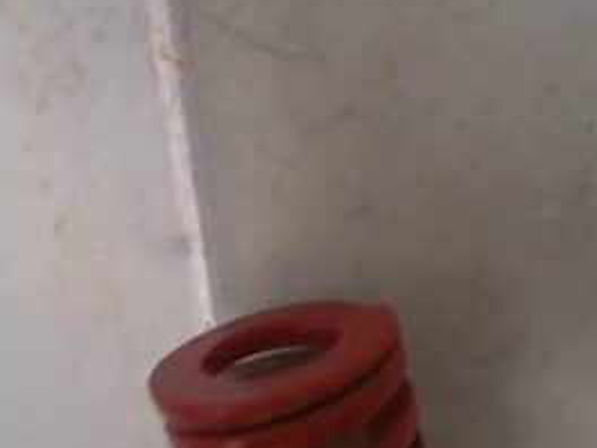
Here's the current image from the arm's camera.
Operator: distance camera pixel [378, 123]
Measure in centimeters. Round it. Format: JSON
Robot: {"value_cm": 11}
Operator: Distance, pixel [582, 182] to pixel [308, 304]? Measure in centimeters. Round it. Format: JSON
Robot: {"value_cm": 4}
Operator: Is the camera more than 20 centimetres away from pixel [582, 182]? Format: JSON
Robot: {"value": false}
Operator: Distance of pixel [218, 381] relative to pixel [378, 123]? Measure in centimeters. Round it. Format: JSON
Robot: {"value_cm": 4}
